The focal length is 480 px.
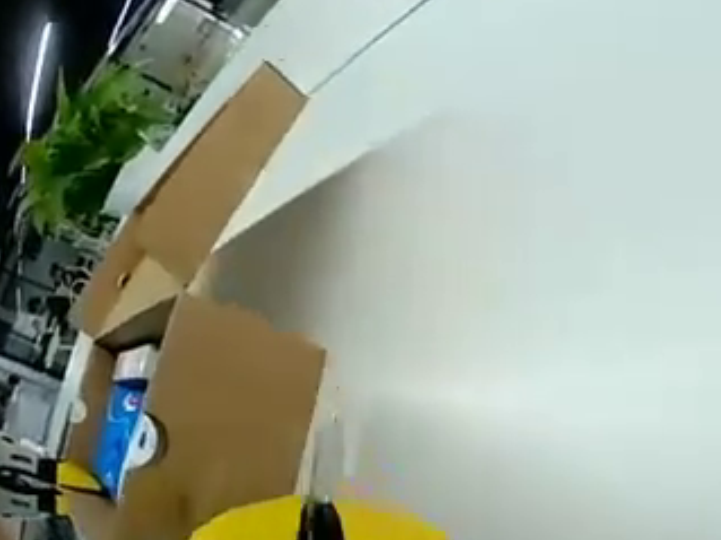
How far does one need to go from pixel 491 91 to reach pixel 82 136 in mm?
748

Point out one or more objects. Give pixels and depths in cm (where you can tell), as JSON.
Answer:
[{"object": "lid", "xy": [220, 170], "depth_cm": 23.3}, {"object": "box", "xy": [209, 403], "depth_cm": 20.7}, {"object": "green plant", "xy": [84, 143], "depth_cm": 72.0}, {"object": "wipes pack", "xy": [125, 425]}]

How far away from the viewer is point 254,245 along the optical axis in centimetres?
42.1

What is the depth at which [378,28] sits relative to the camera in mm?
405

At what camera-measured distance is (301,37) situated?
24.55 inches

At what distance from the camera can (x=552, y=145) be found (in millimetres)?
193

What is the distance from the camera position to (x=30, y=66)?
3.67 metres

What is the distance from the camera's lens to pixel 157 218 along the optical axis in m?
0.20

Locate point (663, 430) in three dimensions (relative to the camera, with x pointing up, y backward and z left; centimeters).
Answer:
(-4.5, -11.4, -9.1)

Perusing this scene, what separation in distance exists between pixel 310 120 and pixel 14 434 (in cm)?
246.1

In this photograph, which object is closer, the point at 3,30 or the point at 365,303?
the point at 365,303

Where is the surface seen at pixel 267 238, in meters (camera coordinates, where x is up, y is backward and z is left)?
(0.027, -0.400, 0.078)

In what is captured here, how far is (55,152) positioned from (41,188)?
7.1 cm

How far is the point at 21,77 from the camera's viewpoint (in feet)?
11.91

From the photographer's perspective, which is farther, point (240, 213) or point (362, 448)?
point (240, 213)

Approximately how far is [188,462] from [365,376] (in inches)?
3.72

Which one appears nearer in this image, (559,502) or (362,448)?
(559,502)

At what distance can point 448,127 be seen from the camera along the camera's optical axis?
0.848 ft
